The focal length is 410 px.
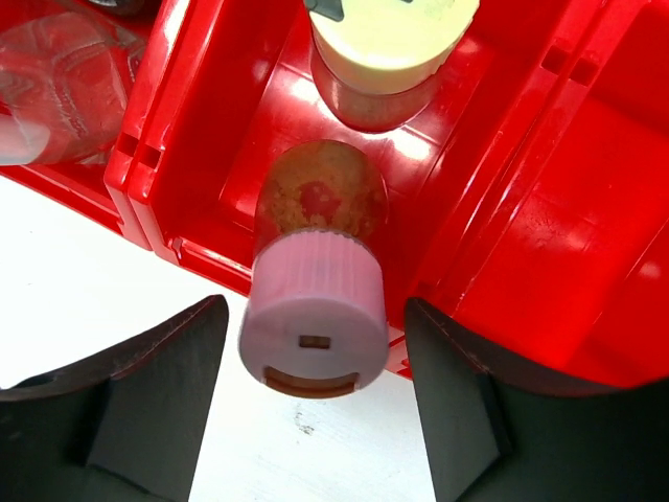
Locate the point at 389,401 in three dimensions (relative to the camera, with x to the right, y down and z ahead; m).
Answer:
(0.035, 0.087, 0.246)

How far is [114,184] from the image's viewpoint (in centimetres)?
15.3

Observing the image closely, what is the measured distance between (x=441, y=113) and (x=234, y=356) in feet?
0.594

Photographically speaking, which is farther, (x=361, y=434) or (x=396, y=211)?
(x=361, y=434)

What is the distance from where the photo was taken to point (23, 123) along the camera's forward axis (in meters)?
0.150

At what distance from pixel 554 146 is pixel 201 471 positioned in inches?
10.85

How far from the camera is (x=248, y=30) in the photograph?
16.0cm

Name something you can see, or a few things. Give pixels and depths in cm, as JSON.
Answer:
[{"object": "pink-capped bottle", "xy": [314, 313], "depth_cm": 11.3}, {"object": "yellow-capped bottle", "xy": [389, 42], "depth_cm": 10.6}]

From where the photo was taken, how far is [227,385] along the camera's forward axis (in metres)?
0.253

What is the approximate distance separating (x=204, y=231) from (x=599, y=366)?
0.693 feet

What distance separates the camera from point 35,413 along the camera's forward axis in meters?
0.055

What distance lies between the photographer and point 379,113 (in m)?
0.169

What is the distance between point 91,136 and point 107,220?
46 millimetres

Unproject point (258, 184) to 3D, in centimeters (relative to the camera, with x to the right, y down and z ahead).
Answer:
(-3.9, -4.0, 22.2)

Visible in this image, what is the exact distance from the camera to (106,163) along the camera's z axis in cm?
19.1

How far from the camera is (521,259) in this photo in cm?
21.9

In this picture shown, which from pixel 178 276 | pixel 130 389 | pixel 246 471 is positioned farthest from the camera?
pixel 246 471

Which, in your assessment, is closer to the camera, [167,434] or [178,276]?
[167,434]
